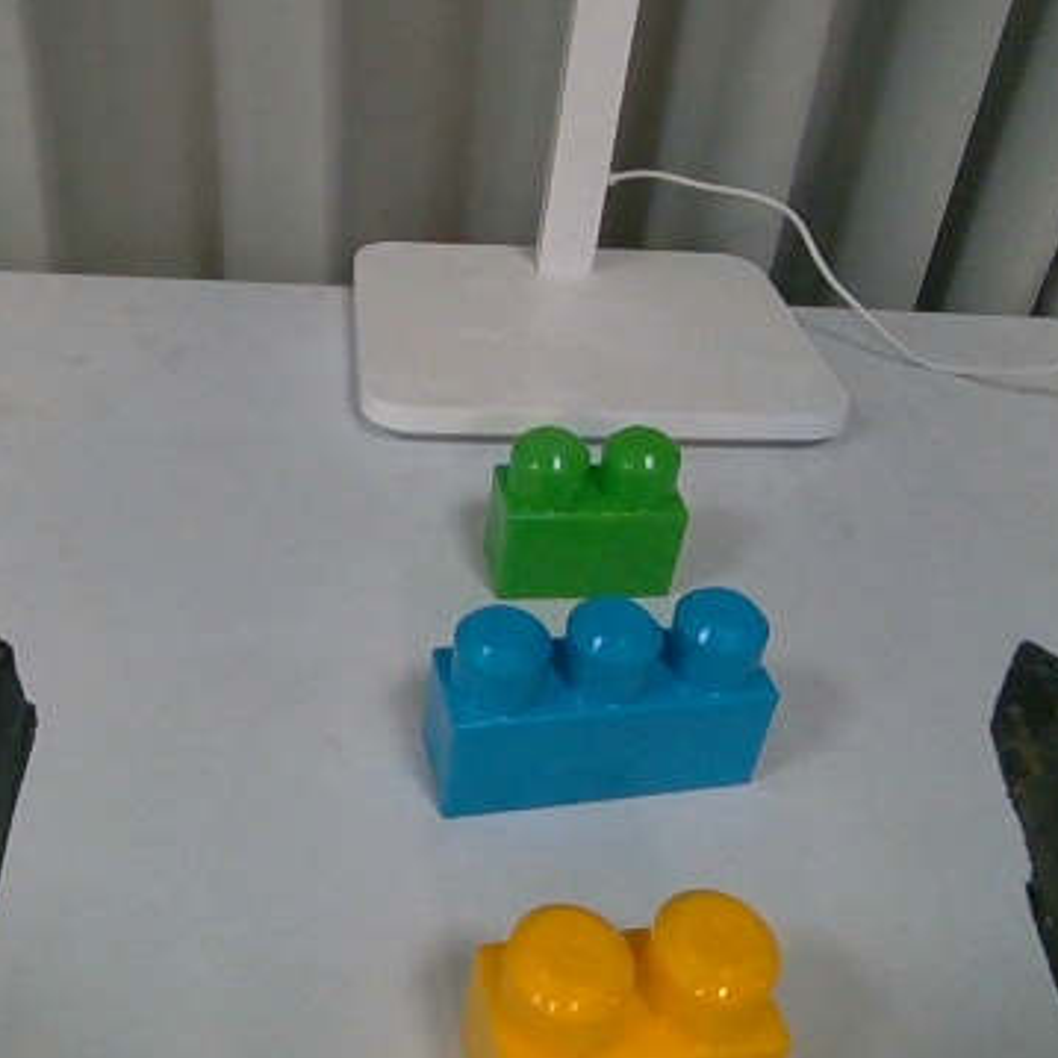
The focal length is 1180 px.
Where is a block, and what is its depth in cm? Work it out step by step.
Pixel: (626, 1027)
Edges: (468, 1040), (781, 1008)
Apparent size = √((781 - 468)² + (1040 - 1008)²) = 315 px
True size ≈ 6.7 cm
Distance = focal length · true size / apparent size = 1180 · 6.7 / 315 = 25.1 cm
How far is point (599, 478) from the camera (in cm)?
40.5
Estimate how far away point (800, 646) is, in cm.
40.7
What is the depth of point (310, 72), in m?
0.61
